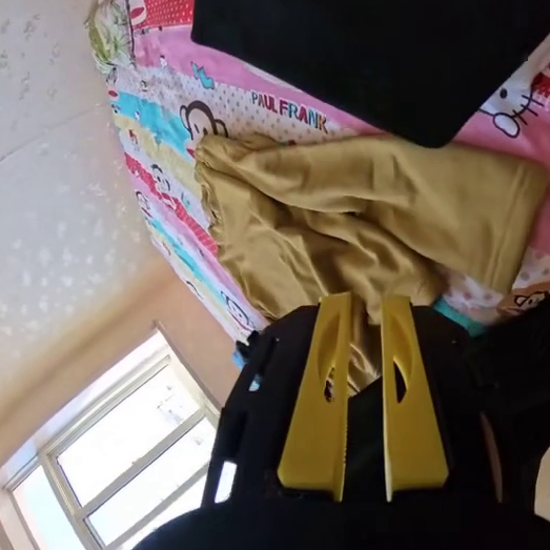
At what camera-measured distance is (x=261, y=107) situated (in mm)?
394

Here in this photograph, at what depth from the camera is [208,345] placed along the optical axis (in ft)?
5.652

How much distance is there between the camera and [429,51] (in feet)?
0.383

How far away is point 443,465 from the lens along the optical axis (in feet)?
0.160

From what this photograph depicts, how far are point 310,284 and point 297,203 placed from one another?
156 mm

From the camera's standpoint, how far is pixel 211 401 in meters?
1.570

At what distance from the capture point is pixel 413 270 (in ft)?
0.899

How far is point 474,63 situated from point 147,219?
1.599 m

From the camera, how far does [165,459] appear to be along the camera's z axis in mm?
1651

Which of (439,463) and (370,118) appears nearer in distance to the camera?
(439,463)

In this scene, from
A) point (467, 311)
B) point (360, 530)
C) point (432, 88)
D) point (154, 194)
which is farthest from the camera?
point (154, 194)

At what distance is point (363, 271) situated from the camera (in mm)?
354

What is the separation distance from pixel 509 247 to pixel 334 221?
0.214 metres

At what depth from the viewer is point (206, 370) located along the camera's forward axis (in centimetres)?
164.8

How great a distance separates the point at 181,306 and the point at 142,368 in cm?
54.5

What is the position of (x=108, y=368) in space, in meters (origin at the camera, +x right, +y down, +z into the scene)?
(-1.099, 0.551, 1.742)

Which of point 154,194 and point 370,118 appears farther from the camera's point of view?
point 154,194

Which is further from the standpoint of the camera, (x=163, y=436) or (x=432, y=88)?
(x=163, y=436)

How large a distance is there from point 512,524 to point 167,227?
4.414ft

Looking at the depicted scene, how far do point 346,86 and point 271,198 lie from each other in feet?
0.971

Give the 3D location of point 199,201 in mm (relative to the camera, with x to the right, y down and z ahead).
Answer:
(-199, -187, 756)

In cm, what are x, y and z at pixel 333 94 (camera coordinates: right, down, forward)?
(3.0, -11.4, 16.5)

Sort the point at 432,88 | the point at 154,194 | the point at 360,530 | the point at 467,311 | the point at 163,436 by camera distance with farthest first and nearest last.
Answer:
1. the point at 163,436
2. the point at 154,194
3. the point at 467,311
4. the point at 432,88
5. the point at 360,530
